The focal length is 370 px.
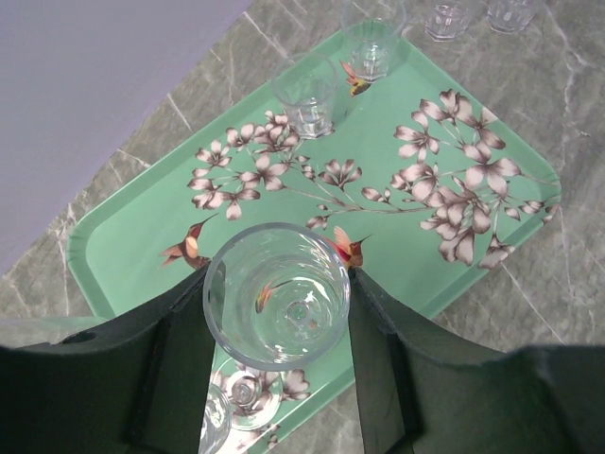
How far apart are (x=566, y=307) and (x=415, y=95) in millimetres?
262

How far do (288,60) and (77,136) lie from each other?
0.26m

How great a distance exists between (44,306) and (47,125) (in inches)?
7.64

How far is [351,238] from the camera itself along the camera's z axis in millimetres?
375

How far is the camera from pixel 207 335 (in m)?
0.12

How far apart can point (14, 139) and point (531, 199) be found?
1.662 ft

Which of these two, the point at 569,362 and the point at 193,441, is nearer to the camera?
the point at 569,362

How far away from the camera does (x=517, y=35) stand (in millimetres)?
422

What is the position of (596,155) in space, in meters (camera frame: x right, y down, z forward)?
(0.300, -0.075, 0.372)

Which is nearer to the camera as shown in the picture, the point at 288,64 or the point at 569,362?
the point at 569,362

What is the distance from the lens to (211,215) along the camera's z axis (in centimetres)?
40.1

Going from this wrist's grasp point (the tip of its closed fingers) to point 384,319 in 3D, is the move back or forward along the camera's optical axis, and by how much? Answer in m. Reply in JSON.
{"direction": "back", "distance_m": 0.058}

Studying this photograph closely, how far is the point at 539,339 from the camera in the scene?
0.33 meters

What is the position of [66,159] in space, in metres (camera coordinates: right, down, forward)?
(-0.259, -0.077, 0.405)

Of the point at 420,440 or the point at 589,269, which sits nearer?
the point at 420,440

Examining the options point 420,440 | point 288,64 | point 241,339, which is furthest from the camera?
point 288,64

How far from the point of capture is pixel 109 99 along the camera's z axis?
1.331ft

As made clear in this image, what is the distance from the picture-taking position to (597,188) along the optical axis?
1.190 ft

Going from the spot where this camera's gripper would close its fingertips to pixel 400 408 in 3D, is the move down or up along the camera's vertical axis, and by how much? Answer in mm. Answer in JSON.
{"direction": "down", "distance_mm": 17}

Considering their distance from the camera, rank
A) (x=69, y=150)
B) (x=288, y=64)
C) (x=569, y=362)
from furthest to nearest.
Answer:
(x=288, y=64) → (x=69, y=150) → (x=569, y=362)

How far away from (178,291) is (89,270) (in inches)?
13.83

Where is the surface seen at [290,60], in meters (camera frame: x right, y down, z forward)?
(-0.013, -0.207, 0.450)

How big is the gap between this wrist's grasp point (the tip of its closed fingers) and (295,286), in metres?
0.02

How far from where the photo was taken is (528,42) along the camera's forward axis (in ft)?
1.37

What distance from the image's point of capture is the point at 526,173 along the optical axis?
1.219 feet

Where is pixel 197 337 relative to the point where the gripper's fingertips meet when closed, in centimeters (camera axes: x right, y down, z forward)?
(-2.5, 1.5, -3.9)

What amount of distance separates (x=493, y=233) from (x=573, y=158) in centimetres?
11.9
